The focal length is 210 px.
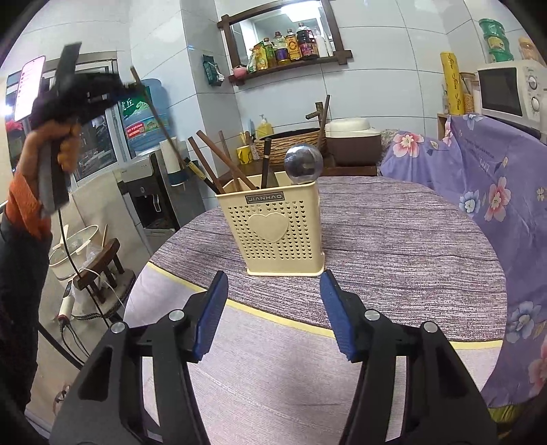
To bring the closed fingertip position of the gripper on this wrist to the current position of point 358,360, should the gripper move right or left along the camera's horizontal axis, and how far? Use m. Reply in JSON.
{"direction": "right", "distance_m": 0.031}

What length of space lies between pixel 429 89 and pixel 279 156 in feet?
3.38

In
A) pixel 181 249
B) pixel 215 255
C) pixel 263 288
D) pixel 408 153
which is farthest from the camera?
pixel 408 153

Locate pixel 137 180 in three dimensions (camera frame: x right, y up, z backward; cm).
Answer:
(-72.2, 21.3, -93.0)

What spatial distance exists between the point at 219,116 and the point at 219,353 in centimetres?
119.3

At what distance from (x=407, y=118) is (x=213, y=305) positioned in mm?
1361

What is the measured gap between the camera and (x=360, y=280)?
291 mm

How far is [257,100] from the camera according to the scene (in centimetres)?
120.4

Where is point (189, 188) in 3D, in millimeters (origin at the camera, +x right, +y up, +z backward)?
(-475, 184, -1108)

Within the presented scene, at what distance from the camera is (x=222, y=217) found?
602mm

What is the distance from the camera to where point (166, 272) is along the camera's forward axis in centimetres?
41.2

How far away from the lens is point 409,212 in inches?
16.11

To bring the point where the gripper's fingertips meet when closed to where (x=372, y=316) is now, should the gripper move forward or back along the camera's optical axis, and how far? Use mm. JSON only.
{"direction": "back", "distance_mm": 54}

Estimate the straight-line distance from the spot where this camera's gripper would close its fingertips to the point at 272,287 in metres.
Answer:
0.20

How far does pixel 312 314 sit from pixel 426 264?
20.3 centimetres

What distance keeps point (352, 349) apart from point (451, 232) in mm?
408

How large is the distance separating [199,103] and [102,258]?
86.0 cm

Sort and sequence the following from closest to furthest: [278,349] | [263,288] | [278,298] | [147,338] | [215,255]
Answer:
[147,338] < [278,349] < [278,298] < [263,288] < [215,255]

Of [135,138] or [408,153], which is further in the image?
[135,138]

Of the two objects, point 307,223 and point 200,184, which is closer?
point 307,223

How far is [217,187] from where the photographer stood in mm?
285

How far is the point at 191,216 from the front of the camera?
3.727 ft

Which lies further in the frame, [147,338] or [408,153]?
[408,153]

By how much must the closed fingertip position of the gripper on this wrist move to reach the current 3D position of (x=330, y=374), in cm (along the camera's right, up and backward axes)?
(6.0, -13.0, -4.9)

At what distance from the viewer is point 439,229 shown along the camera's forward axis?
1.075 feet

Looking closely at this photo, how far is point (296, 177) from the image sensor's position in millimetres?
248

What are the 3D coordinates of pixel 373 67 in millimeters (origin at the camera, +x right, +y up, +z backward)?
(573, 884, -878)
